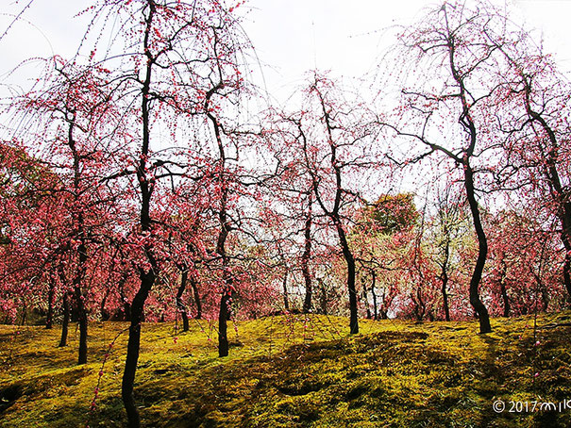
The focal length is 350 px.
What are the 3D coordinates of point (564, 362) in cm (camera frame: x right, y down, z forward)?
(296, 158, 379)

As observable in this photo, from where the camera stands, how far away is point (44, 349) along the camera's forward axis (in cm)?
1001

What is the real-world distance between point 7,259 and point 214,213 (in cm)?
779

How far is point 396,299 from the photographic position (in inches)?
784

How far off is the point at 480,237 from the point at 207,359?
555 cm

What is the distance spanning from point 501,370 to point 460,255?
12526 millimetres

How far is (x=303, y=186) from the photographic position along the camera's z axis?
9.33m

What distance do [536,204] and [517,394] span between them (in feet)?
10.3

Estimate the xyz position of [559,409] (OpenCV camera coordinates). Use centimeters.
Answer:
(233, 167, 303)

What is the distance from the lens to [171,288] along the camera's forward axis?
11.2 ft

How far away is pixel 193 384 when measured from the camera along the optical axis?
559 centimetres

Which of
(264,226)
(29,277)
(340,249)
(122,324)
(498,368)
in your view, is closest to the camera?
(498,368)

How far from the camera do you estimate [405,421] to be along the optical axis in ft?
11.1

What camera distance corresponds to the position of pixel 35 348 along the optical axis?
1021cm

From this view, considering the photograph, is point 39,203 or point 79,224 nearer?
point 79,224

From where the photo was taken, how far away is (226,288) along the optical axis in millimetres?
4327

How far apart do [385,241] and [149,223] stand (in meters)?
11.2

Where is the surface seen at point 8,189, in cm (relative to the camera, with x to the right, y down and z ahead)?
(-604, -52, 770)

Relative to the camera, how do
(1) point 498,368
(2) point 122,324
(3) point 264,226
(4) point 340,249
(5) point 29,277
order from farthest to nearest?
(2) point 122,324 → (4) point 340,249 → (3) point 264,226 → (5) point 29,277 → (1) point 498,368

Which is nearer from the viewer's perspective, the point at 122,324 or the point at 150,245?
the point at 150,245

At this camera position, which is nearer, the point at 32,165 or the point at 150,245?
the point at 150,245

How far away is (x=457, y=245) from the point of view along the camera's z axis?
48.7 ft

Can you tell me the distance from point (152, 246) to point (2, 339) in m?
11.3
